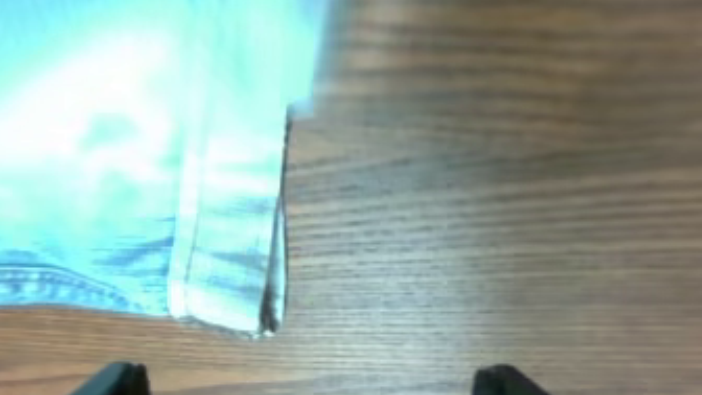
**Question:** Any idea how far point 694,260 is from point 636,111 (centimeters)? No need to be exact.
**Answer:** 5

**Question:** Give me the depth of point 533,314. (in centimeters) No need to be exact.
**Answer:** 24

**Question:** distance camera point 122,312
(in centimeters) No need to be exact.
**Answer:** 26

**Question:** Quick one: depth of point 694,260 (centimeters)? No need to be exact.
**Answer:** 22

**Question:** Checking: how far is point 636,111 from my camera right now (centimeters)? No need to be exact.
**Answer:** 20

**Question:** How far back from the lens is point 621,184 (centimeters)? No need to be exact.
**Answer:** 21

